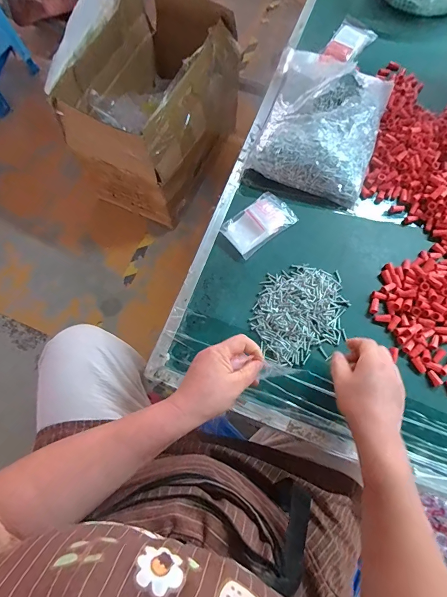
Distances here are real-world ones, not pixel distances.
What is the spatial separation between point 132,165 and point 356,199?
0.82 metres

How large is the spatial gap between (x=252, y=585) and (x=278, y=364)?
0.932 ft

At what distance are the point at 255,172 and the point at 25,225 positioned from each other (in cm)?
125.4

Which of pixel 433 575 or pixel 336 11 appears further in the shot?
pixel 336 11

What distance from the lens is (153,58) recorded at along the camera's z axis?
1.43 meters

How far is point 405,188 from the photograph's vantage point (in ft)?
1.93

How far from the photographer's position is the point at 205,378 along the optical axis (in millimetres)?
382

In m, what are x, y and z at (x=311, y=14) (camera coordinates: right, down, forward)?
(0.193, -0.620, 0.752)

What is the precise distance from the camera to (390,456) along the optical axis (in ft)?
1.17

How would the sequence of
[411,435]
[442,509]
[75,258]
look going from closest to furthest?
[411,435] < [442,509] < [75,258]

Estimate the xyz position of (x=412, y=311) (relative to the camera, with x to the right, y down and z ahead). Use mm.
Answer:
(283, 19, 514)

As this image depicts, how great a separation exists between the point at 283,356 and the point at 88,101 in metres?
1.19

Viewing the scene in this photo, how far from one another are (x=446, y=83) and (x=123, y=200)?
1109 millimetres

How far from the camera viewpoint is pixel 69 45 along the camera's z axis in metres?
1.06

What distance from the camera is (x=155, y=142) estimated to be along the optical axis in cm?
103.7

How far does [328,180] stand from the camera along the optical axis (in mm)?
573

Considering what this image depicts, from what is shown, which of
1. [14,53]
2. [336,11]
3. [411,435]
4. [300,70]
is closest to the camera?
[411,435]

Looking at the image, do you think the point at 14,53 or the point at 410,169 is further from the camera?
the point at 14,53

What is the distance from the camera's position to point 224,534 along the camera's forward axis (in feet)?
1.08

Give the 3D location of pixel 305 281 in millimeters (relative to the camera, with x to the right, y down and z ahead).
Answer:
(126, -26, 532)

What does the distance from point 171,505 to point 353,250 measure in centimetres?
45.0

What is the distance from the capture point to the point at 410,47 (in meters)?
0.71
